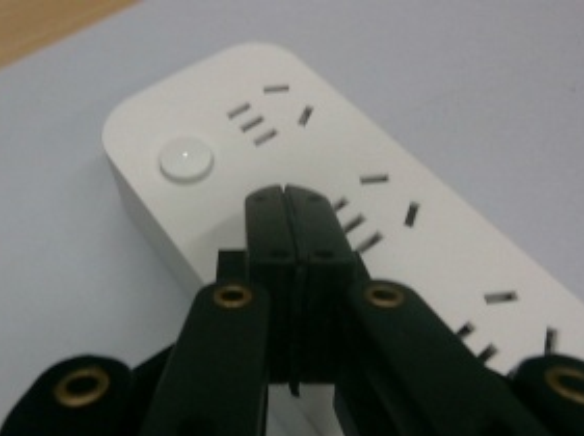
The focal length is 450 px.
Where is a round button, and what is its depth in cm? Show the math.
Position in the image: (186, 160)
Edge pixels: (158, 160), (213, 160)
Size in pixels = 213 - 158 = 55 px
Actual size ≈ 1.5 cm
Depth = focal length · actual size / size in pixels = 450 · 1.5 / 55 = 12.3 cm
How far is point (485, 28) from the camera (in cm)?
19.6
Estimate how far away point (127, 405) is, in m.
0.060
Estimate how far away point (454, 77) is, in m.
0.182
